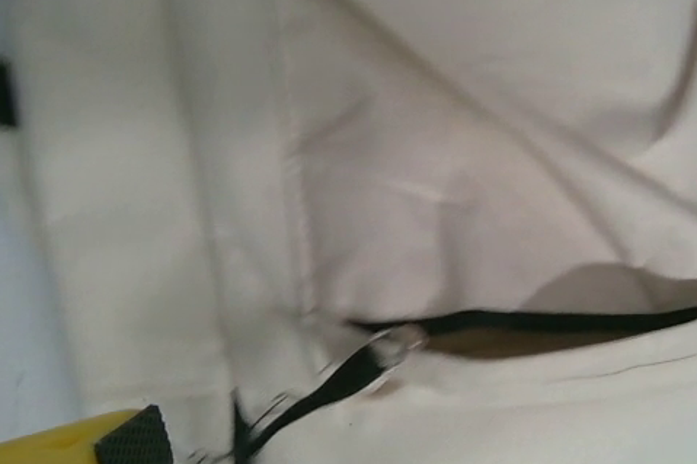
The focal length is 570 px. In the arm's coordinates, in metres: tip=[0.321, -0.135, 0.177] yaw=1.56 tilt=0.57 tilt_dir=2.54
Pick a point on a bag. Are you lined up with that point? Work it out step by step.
Bag: pixel (520, 117)
Going straight down, the gripper lands at: (345, 348)
Gap right in the picture ≈ 0.059 m
Gap up in the picture ≈ 0.072 m
Picture right, in the arm's axes = (cos(yaw), sin(yaw)) = (cos(1.56), sin(1.56)) = (0.011, 1.000)
Picture up, in the arm's axes = (-sin(yaw), cos(yaw)) = (-1.000, 0.011)
Move = gap right · picture right + gap up · picture up = 0.059 · (0.011, 1.000) + 0.072 · (-1.000, 0.011) = (-0.071, 0.060) m
Target = tip + move = (0.321, -0.135) + (-0.071, 0.060) = (0.250, -0.075) m
Distance to move = √((-0.071)² + 0.060²) = 0.093 m
Lined up (within 0.02 m)? 0.093 ≥ 0.02, so no
